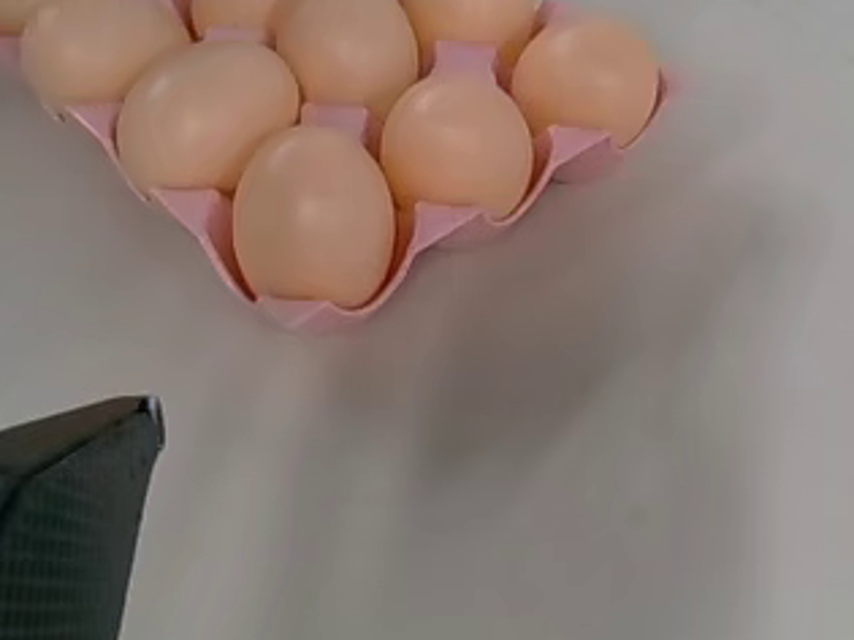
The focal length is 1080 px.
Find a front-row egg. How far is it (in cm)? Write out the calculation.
Pixel: (454, 142)
Edge pixels: (384, 132), (531, 153)
Size in pixels = sqrt((531 - 384)^2 + (153 - 132)^2) = 148 px
True size: about 3.8 cm
Depth = focal length * true size / size in pixels = 1080 * 3.8 / 148 = 27.7 cm
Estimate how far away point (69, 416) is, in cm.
9.3
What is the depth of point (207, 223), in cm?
26.2
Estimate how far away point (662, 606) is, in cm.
22.4
